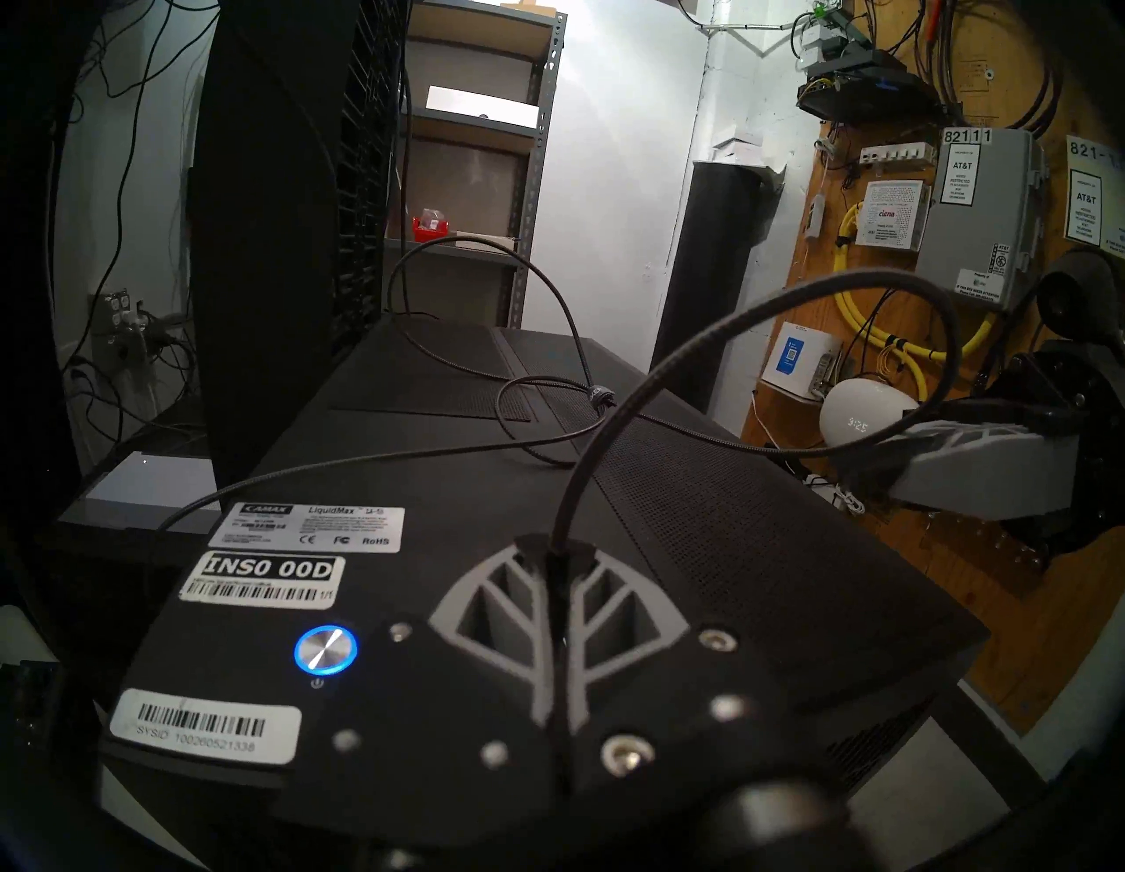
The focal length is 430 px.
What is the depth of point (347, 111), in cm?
36.6
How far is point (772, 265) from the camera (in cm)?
144.9
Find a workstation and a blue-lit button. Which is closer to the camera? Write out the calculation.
Workstation: at (334, 397), depth ≈ 28.4 cm
Blue-lit button: at (326, 649), depth ≈ 11.3 cm
Comparison: 11.3 < 28.4
Closer: blue-lit button
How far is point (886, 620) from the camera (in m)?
0.16
